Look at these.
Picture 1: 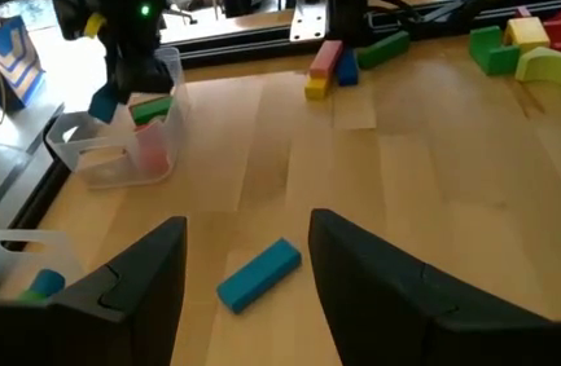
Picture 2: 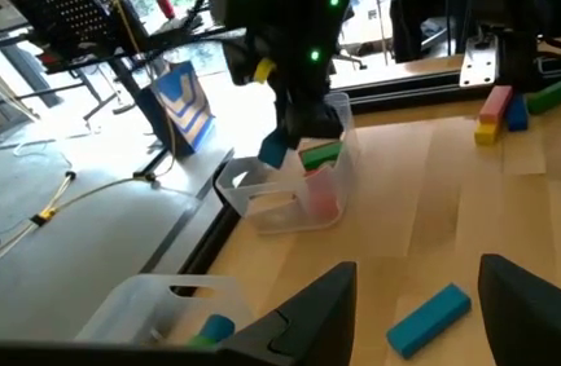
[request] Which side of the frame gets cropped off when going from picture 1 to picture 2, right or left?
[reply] Right.
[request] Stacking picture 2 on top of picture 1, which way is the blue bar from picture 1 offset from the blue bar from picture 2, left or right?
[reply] Left.
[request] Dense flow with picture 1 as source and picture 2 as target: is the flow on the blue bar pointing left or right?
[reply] Right.
